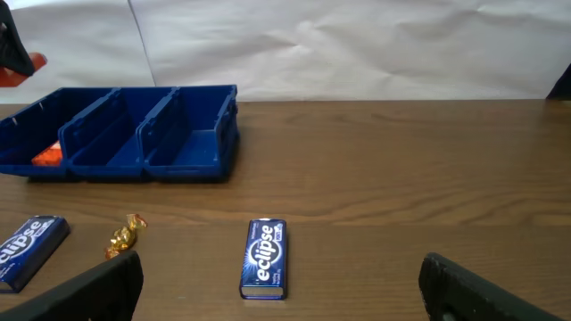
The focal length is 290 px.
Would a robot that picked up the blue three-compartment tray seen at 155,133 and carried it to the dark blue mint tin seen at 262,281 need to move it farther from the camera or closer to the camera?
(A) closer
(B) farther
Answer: (A) closer
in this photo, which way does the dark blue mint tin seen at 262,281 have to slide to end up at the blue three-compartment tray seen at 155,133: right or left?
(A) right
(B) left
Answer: (B) left
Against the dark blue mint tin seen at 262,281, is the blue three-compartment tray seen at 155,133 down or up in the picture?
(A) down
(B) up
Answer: (B) up
